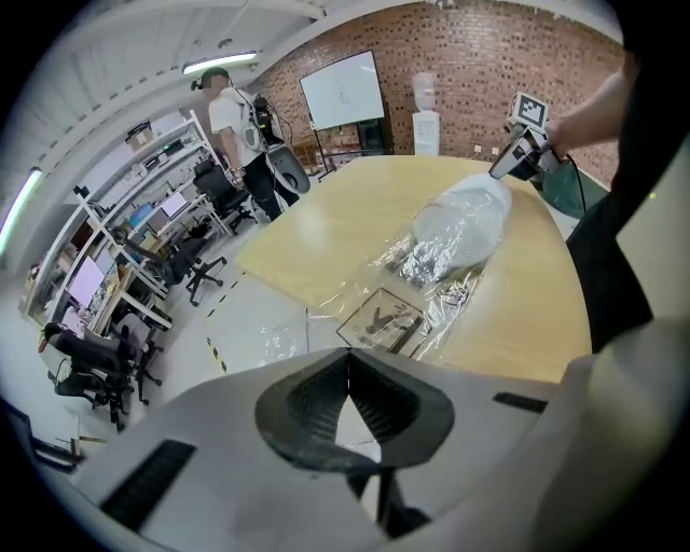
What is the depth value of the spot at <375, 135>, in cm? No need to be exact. 190
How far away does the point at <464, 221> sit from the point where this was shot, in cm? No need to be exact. 20
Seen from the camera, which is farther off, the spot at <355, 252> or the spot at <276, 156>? spot at <276, 156>
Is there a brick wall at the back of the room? Yes, a reddish-brown brick wall runs along the back of the room.
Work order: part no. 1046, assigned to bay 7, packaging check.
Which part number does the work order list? The work order lists part number 1046.
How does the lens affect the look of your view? The wide fisheye lens bends straight lines and leaves dark, rounded corners around the picture.
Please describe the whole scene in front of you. You are facing a light wooden table with a white item and clear plastic packaging on it, and someone on the right is holding a gripper device near it. Behind the table are a whiteboard, a water dispenser and a brick wall. On the left, a person in a white shirt stands near shelves, desks with screens and black office chairs.
